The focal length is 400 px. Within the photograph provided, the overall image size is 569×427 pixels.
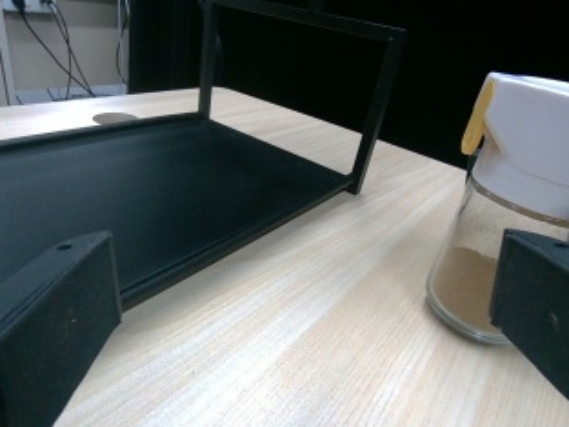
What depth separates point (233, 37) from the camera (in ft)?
3.598

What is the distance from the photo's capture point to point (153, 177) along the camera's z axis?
0.989 feet

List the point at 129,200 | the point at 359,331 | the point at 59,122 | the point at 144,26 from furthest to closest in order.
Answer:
the point at 144,26, the point at 59,122, the point at 129,200, the point at 359,331

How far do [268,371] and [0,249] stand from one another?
154 millimetres

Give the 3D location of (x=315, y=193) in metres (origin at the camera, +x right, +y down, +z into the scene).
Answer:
(0.024, -0.016, 0.311)

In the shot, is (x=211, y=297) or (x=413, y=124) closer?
(x=211, y=297)

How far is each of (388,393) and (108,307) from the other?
0.132 meters

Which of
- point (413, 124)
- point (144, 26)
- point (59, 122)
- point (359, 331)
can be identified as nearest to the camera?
point (359, 331)

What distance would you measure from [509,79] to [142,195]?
22.6 centimetres

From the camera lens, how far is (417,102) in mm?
833

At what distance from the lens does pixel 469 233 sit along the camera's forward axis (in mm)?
193

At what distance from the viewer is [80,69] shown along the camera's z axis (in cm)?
157.0

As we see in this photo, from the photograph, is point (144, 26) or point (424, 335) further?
point (144, 26)

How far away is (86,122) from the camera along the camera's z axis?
414 mm

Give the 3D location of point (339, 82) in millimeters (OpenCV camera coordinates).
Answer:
(125, -301, 912)

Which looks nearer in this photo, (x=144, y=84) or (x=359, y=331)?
(x=359, y=331)

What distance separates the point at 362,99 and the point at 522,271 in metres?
0.852

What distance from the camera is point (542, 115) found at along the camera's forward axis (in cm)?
15.5

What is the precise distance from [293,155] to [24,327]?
1.109 ft

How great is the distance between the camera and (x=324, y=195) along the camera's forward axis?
0.312 metres

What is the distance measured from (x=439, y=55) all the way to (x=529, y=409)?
0.757 meters

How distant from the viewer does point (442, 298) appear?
0.208 meters

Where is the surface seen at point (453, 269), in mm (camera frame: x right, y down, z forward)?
(86, 29, 202)
